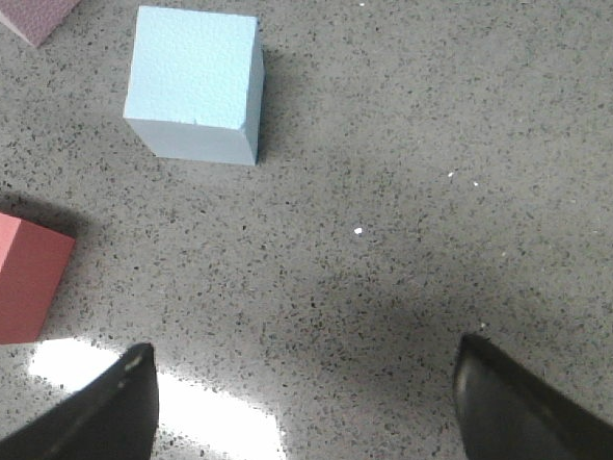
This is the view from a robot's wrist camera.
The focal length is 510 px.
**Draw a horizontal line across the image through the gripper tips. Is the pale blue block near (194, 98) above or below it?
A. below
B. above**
B

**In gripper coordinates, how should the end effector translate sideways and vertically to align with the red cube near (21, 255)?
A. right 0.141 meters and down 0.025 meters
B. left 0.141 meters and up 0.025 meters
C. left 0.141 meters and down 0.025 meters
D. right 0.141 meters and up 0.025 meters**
C

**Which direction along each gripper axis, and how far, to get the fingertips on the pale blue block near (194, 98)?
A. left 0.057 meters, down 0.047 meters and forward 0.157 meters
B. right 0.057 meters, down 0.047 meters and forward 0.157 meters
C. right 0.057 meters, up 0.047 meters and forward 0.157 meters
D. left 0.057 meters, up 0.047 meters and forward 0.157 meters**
D

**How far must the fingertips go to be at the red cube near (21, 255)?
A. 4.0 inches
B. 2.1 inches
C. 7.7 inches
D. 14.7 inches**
C

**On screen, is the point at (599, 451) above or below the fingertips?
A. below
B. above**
A

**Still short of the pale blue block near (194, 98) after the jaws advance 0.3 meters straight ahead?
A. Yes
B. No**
B

